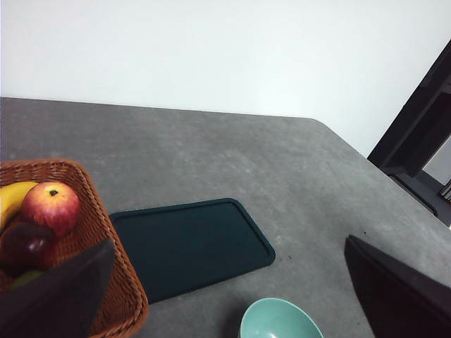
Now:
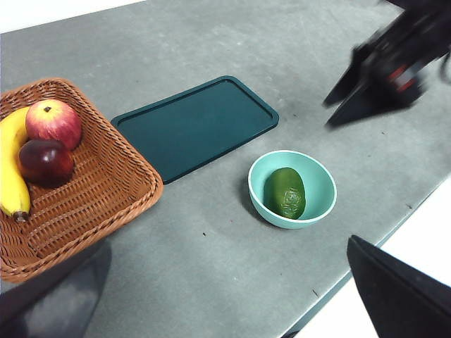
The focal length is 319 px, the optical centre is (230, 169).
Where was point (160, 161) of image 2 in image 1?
[146, 275]
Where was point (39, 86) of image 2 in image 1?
[51, 165]
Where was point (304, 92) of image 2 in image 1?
[300, 235]
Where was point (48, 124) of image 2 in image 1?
[49, 209]
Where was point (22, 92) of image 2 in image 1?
[32, 166]
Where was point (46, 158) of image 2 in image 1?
[32, 247]
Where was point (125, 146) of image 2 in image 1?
[119, 253]
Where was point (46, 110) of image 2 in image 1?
[51, 193]
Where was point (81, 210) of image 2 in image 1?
hidden
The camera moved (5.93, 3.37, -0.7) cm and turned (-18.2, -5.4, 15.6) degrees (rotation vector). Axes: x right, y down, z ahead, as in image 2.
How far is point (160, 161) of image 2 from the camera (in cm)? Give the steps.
Match in image 1: (146, 275)
Lens distortion: small
With the camera's turn undone = (146, 275) rotated by (18.2, 5.4, -15.6) degrees = (197, 183)
Parallax in x = 197 - 160 = 37 px
Pixels from centre = 197 - 230 = -33 px
Depth = (focal length · move right - pixels from centre · move ahead) / parallax = (319 · 5.93 - (-33) · (-0.7)) / 37 = (1891.67 - 23.1) / 37 = 1868.57 / 37 = 50.5 cm
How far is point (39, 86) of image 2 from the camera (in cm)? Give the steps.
Match in image 1: (51, 165)
Lens distortion: small
With the camera's turn undone = (51, 165) rotated by (18.2, 5.4, -15.6) degrees = (75, 109)
Parallax in x = 75 - 39 = 36 px
Pixels from centre = 75 - 230 = -155 px
Depth = (focal length · move right - pixels from centre · move ahead) / parallax = (319 · 5.93 - (-155) · (-0.7)) / 36 = (1891.67 - 108.5) / 36 = 1783.17 / 36 = 49.5 cm
